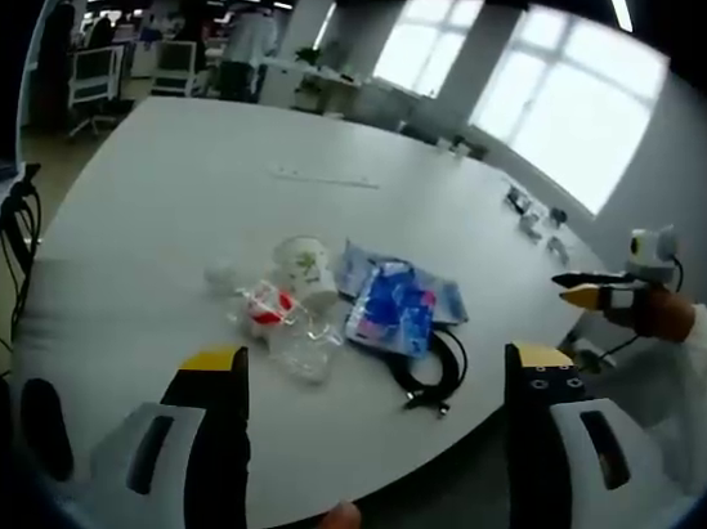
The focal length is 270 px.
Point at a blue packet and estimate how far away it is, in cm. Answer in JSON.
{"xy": [390, 315], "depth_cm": 33.1}
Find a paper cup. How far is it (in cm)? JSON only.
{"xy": [303, 258], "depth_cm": 32.1}
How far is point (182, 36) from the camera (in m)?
1.56
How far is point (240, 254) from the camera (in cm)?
36.0
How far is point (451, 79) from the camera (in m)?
2.95
